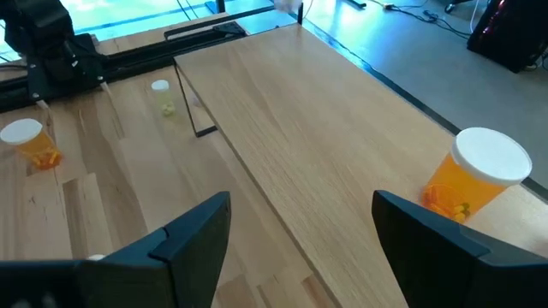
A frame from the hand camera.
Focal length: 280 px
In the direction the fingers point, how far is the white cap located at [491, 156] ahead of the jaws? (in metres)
0.066 m

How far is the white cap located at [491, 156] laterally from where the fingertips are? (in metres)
0.124 m right

